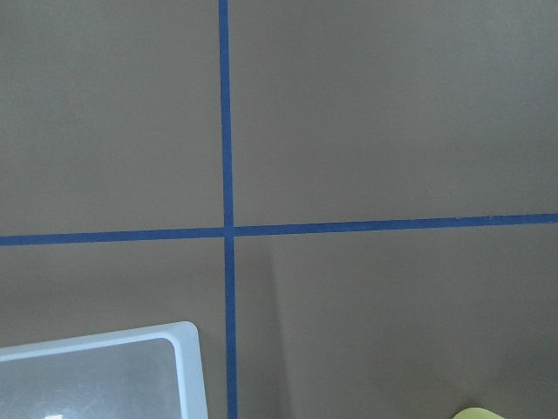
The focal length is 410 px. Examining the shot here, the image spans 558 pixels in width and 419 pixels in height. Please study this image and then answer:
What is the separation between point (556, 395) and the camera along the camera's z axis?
0.395 metres

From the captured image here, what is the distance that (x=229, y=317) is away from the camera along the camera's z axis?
0.405 m

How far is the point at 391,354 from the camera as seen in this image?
400 millimetres

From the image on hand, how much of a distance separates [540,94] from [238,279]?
0.368 metres

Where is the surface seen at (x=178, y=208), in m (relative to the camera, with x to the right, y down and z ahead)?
(-0.104, -0.004, 0.415)

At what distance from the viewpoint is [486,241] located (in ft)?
1.343

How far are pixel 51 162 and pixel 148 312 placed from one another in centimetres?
18.5

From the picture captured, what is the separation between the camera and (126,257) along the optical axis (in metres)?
0.411

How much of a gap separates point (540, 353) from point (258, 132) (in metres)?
0.359

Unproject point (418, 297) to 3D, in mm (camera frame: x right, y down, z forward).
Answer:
(138, 85, 405)

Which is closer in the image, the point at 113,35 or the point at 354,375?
the point at 354,375

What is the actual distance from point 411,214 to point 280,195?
0.135 meters

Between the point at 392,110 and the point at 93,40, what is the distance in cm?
32.6

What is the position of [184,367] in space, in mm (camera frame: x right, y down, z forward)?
(-73, 119, 310)

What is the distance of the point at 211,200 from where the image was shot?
416 millimetres

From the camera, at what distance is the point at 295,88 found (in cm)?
42.6

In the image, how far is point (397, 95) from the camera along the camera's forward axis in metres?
0.424

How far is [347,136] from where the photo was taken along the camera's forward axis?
0.421 metres

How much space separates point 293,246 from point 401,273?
0.366 feet

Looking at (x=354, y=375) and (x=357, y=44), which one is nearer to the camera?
(x=354, y=375)
